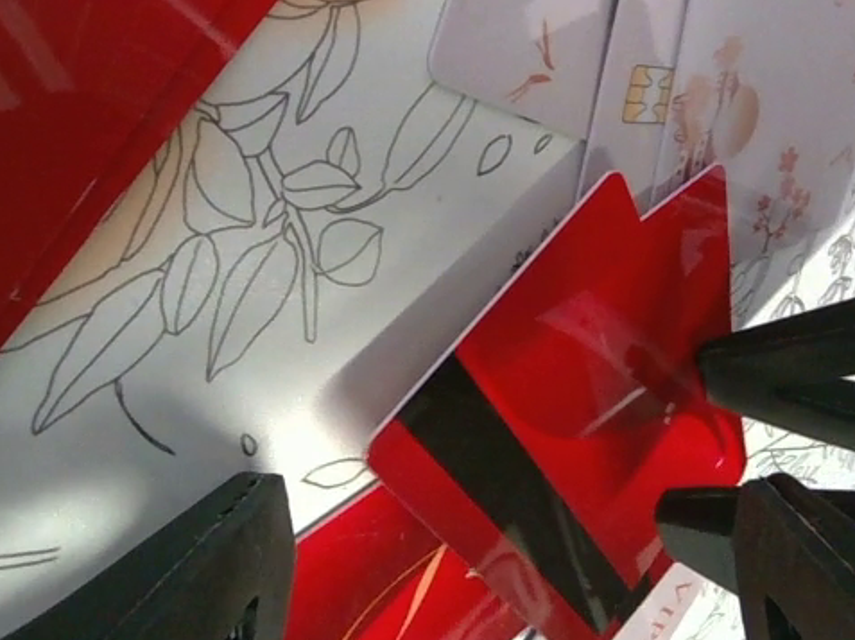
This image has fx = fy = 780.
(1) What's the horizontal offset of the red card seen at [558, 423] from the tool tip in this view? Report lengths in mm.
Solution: The left/right displacement of the red card seen at [558, 423] relative to the tool tip is 7 mm right.
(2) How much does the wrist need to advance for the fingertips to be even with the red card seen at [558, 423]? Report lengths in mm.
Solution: The fingertips would draw level with the red card seen at [558, 423] after a forward move of 29 mm.
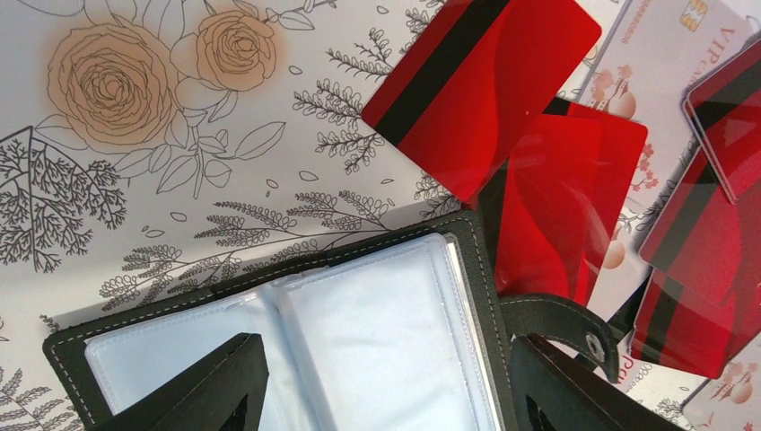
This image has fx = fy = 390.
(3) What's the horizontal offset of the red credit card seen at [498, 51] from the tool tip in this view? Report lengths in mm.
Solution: The left/right displacement of the red credit card seen at [498, 51] relative to the tool tip is 40 mm right.
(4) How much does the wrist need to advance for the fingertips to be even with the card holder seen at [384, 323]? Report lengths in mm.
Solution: The fingertips would draw level with the card holder seen at [384, 323] after a forward move of 40 mm.
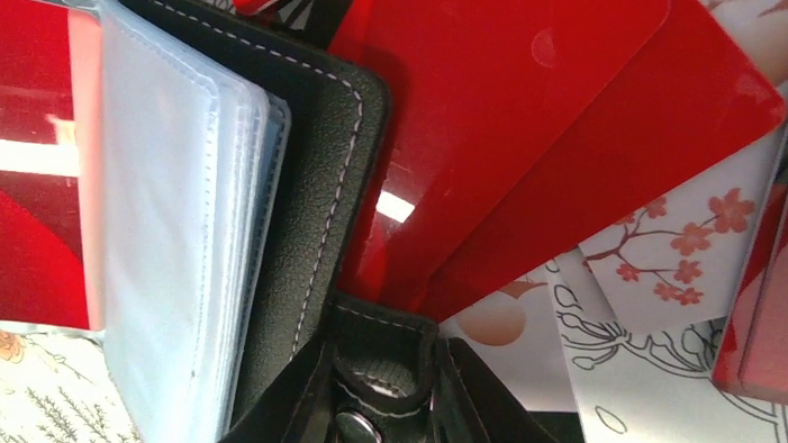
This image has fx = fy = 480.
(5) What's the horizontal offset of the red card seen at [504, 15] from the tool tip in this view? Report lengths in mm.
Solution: The left/right displacement of the red card seen at [504, 15] relative to the tool tip is 15 mm right.
